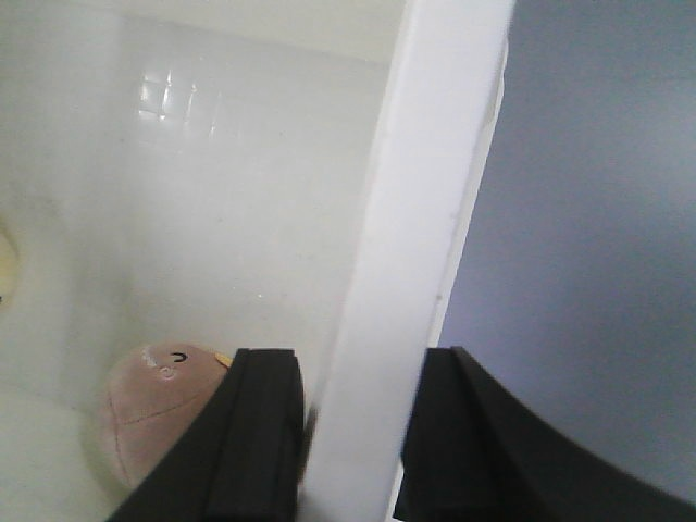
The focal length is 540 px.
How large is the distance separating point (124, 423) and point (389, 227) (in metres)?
0.237

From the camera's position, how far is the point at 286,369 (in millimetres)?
105

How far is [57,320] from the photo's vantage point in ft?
1.171

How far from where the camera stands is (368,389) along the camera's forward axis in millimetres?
88

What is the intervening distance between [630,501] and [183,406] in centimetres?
24.1

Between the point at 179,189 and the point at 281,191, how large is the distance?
2.60 inches

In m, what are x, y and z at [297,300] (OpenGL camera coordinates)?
(-0.031, -0.036, -0.332)

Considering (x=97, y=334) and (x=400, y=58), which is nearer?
(x=400, y=58)

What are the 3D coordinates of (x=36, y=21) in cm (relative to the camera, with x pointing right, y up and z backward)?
(-20.3, 14.5, -35.3)

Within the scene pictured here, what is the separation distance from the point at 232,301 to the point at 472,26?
27.4cm

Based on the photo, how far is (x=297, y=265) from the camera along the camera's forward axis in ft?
1.090

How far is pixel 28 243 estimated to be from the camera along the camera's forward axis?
36.1 centimetres

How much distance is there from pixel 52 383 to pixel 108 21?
235 mm

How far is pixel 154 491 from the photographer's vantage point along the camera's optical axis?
2.86 inches

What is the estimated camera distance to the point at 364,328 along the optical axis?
3.50 inches

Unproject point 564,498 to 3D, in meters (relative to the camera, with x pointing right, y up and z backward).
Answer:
(0.026, -0.030, -0.065)

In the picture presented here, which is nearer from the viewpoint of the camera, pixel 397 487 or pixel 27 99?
pixel 397 487

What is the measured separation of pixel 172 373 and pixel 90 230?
0.421 ft

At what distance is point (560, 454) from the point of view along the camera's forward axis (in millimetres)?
76

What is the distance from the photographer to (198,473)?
7.6 centimetres
